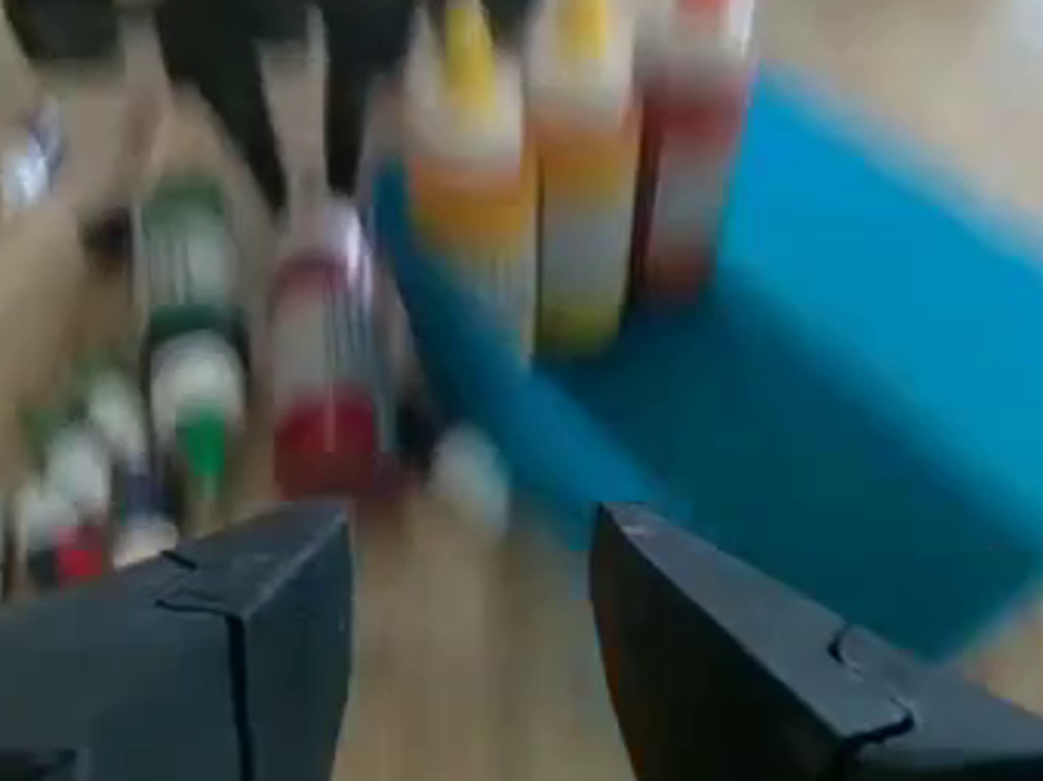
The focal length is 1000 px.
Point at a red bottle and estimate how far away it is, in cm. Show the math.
Position in the image: (696, 63)
Endpoints: (645, 105), (747, 110)
Span in the image = √((747 - 645)² + (110 - 105)²) = 102 px
Real span ≈ 2.9 cm
Distance = focal length · real span / span in the image = 1000 · 2.9 / 102 = 28.4 cm
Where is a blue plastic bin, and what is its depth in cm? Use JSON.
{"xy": [915, 410], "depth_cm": 26.3}
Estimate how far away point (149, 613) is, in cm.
6.9
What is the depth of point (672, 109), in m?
0.269
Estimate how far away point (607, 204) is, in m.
0.273
